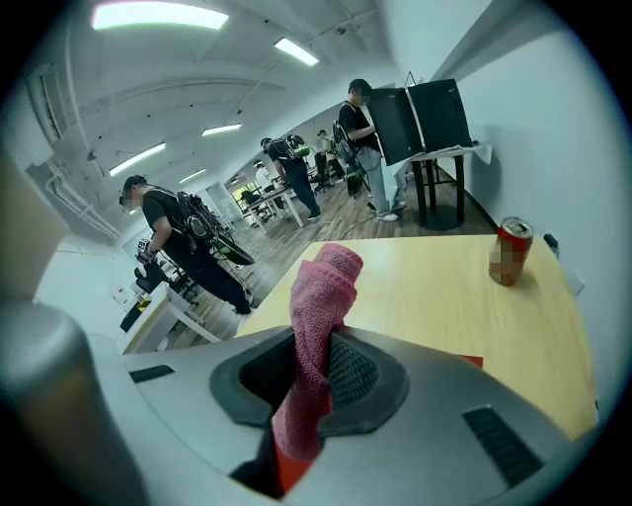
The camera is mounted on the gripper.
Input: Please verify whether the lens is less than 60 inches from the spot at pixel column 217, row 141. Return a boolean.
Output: false
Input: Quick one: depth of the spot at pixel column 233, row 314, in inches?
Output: 61.8 inches
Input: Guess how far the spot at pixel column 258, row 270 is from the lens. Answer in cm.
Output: 222.6 centimetres
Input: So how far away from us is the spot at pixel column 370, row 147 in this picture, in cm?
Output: 124.8 centimetres
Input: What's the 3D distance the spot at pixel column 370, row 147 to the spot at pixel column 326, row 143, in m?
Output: 3.521 metres
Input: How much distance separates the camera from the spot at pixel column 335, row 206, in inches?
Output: 118.3 inches
